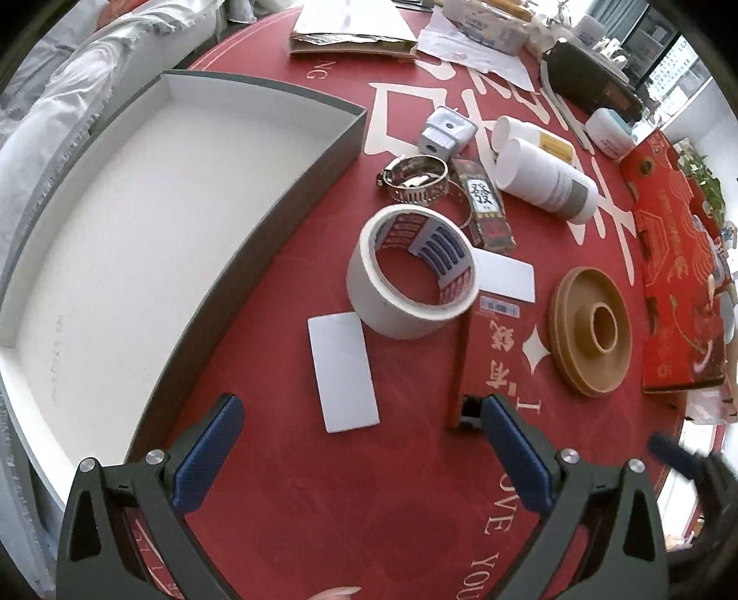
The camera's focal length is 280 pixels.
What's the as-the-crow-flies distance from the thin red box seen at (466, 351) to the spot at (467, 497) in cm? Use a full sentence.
In the real scene, the thin red box seen at (466, 351) and the spot at (467, 497) are separated by 8.3 cm, point to point.
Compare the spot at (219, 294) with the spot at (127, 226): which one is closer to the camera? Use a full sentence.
When the spot at (219, 294) and the spot at (127, 226) are compared by distance to the camera, the closer is the spot at (219, 294).
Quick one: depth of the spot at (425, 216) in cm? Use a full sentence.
Along the camera's viewing axis, the spot at (425, 216) is 12.5 cm out.
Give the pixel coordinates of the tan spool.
(591, 323)
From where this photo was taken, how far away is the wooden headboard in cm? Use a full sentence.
I'd need a view that shows the wooden headboard, and this one doesn't.
